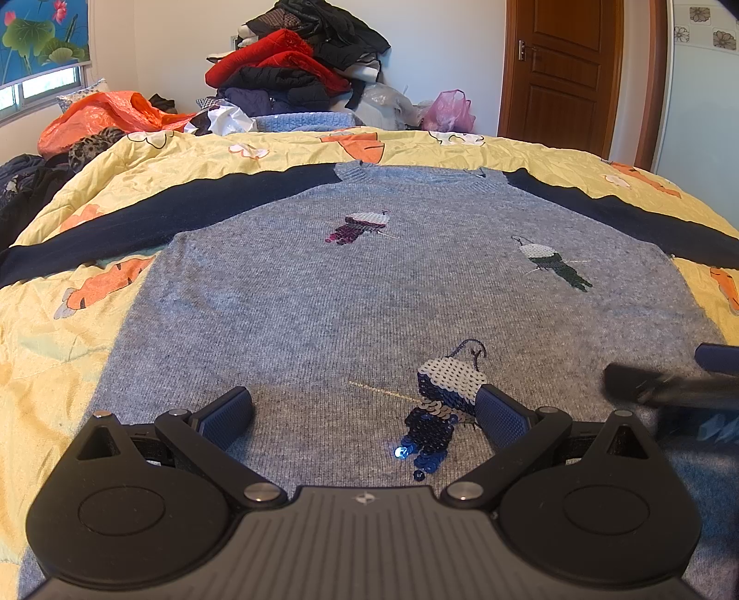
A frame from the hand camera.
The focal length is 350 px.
- From where this photo was taken, how far away is the sequin bird near <444, 396>?
- around 142 mm
- Can you measure the grey sweater near <369, 295> to the sequin bird near <444, 396>?
- around 75 mm
- Could you tell me how far apart pixel <418, 48> and pixel <501, 315> really are?
- around 2191 mm
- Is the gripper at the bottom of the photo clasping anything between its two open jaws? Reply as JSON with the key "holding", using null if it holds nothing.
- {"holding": null}
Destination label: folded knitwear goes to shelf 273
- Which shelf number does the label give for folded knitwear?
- The label says folded knitwear goes to shelf 273.
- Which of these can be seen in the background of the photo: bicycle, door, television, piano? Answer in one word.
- Door
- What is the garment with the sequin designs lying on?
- It is lying on a yellow bed cover with orange patterns.
- Please tell me the depth of pixel <406, 197> as seen from the camera.
- around 319 mm
